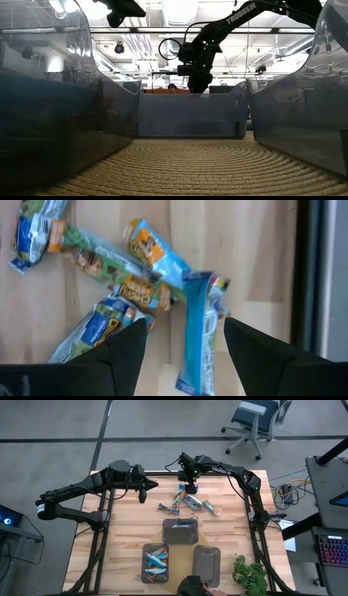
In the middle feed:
> How far is the blue bar near x=198, y=330 from my fingertips? (Unit: centimetres) Digits only.
3.2
